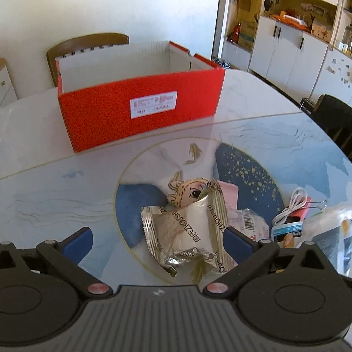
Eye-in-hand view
Which is further into the scene, the binder clip at pixel (319, 204) or the cartoon doll at pixel (189, 191)? -> binder clip
How far is it from the silver snack packet at pixel (182, 233) over to the open red box at pixel (138, 108) in inches? -> 8.0
Is the spot at (266, 152) nearer to the camera than the silver snack packet at pixel (182, 233), or the other way round? -> silver snack packet at pixel (182, 233)
Which of the two, the spot at (32, 207) or the open red box at pixel (138, 108), is further from the camera? -> open red box at pixel (138, 108)
Estimate the true distance between the cartoon doll at pixel (189, 191) and the spot at (95, 102). (in inches) -> 6.9
Which lies at a shorter distance from the camera: the spot at (95, 102) or the spot at (80, 66)? -> spot at (95, 102)
